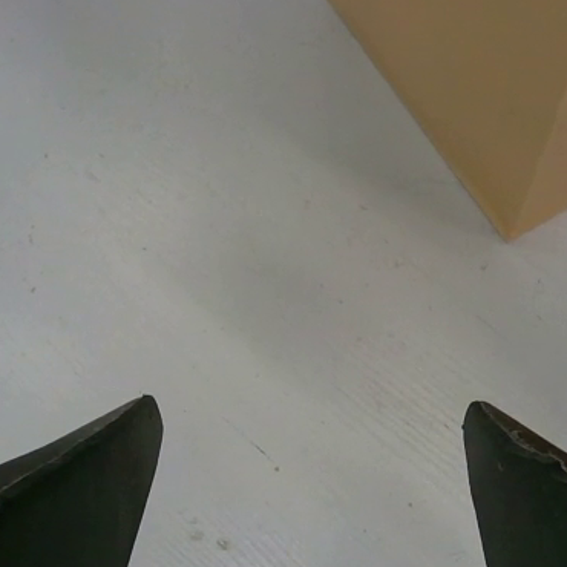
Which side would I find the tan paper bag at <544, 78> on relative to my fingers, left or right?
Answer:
Right, I think.
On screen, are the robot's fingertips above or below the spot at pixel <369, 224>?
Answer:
The robot's fingertips appear below the spot at pixel <369, 224> in the image.
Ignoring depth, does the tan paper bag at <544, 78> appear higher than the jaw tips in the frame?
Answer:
Yes.
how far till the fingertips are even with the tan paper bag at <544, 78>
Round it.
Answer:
Close to 13 cm.
